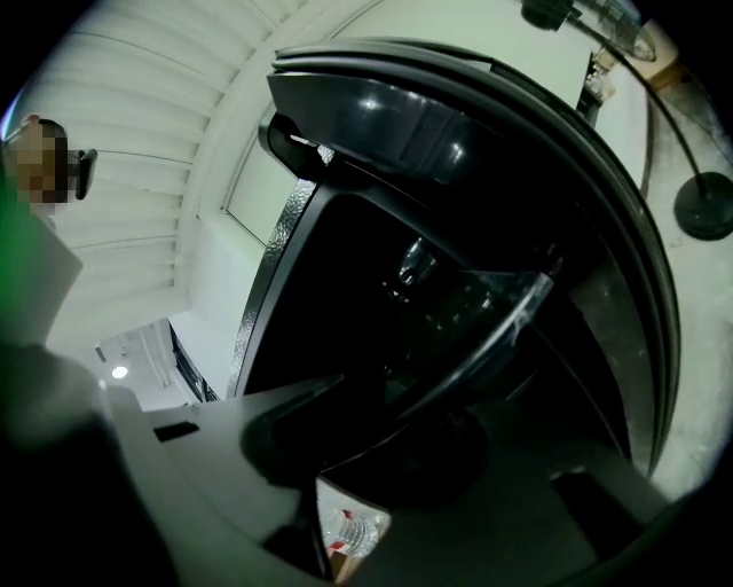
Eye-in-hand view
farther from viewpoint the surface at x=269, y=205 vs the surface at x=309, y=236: the surface at x=269, y=205
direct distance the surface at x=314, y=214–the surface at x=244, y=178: 1640 mm
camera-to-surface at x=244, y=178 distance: 1110 mm
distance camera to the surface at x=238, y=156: 1041 mm
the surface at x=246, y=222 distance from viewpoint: 1179 mm
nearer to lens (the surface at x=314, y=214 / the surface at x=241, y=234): the surface at x=314, y=214
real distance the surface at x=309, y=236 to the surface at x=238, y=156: 1754 mm
